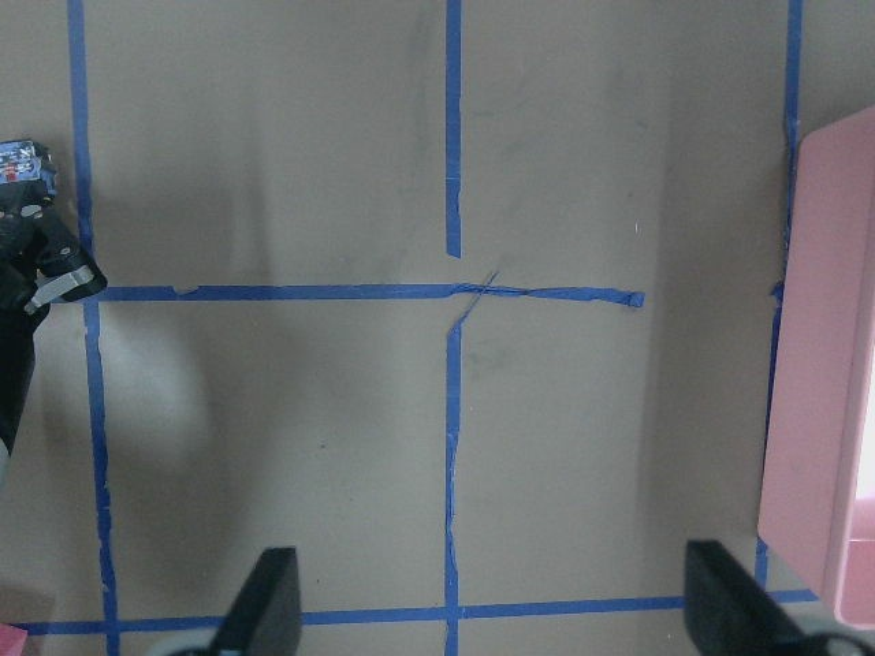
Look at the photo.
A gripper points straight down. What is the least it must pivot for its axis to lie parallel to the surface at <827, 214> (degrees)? 4°.
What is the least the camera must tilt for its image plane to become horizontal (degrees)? 8°.
